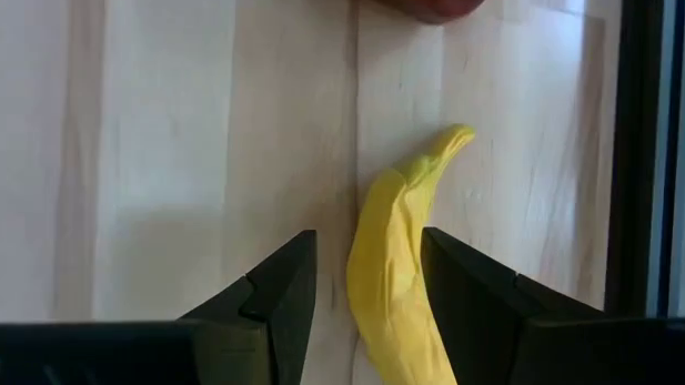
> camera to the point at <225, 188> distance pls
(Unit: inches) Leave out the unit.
5.4
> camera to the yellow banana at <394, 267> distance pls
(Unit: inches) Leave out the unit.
5.0
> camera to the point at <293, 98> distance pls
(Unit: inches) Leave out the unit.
5.6
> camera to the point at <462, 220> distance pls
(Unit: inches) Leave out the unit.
6.3
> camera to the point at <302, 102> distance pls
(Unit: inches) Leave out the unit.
5.6
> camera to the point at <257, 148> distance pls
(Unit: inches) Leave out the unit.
5.5
